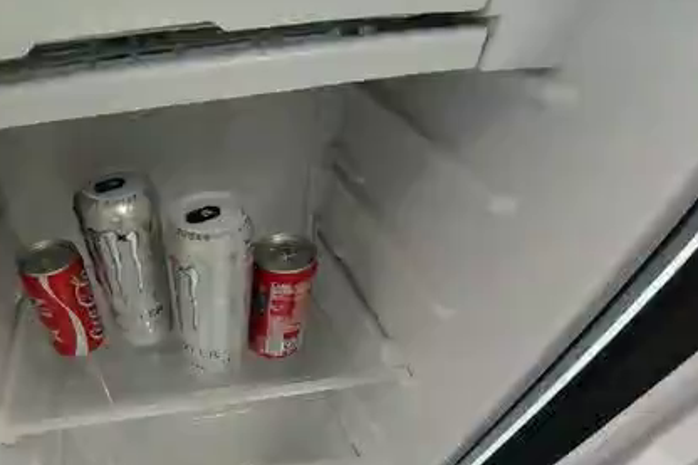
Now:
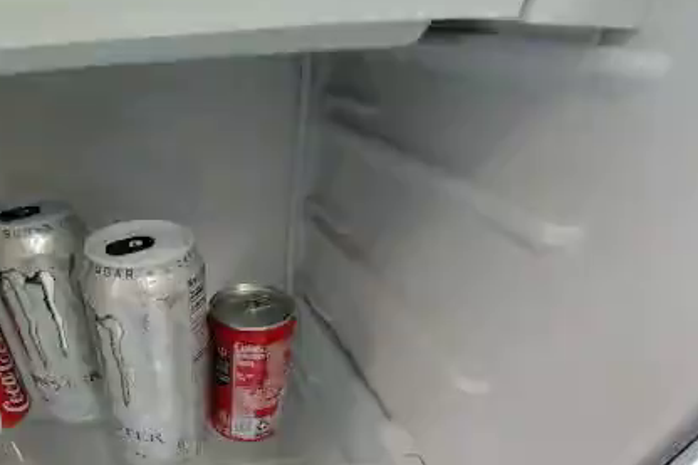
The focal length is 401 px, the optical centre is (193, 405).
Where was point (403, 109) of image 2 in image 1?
[409, 86]
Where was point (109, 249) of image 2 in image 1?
[189, 217]
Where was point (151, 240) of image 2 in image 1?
[218, 210]
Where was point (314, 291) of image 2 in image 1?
[329, 230]
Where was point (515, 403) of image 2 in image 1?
[470, 324]
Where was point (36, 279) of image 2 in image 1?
[125, 237]
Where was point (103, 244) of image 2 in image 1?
[183, 213]
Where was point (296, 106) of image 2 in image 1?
hidden
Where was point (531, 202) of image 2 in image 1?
[489, 180]
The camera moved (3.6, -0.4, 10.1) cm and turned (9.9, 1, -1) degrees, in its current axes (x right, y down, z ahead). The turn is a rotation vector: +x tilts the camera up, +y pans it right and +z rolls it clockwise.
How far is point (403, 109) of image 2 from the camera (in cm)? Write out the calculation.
In image 1: (409, 86)
Lens distortion: too large to triangulate
Estimated depth: about 25.2 cm
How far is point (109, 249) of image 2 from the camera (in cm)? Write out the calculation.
In image 1: (189, 217)
Lens distortion: small
With the camera's turn undone = (189, 217) rotated by (-9.9, -1, 1) degrees = (185, 296)
Shift in x = 185 - 109 = 76 px
Pixels from centre = 185 - 193 = -8 px
Depth = (focal length * move right - pixels from centre * move ahead) / shift = (401 * 3.6 - (-8) * 10.1) / 76 = (1443.6 - (-80.8)) / 76 = 1524.4 / 76 = 20.1 cm
